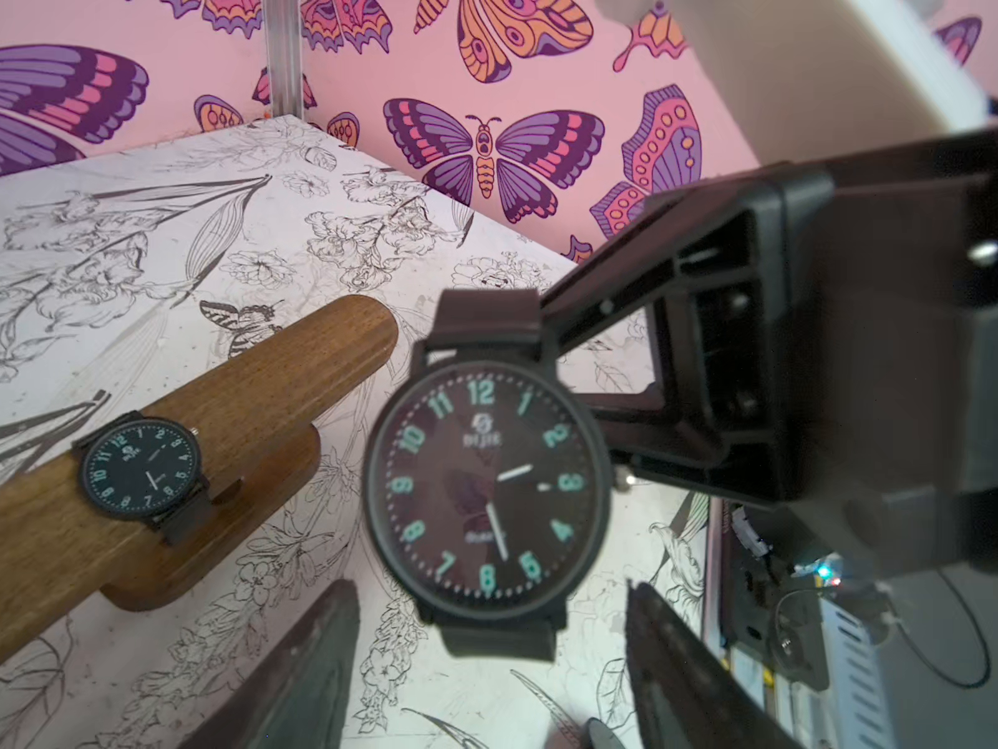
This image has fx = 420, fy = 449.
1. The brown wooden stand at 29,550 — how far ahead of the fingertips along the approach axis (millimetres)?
46 mm.
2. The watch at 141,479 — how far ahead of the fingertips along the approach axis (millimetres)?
74 mm.
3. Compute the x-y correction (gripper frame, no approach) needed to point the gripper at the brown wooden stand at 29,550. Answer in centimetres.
Left: 17.0 cm, down: 3.7 cm.
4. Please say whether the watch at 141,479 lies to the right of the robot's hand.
No.
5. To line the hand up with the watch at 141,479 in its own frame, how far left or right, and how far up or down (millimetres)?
Left: 146 mm, down: 30 mm.
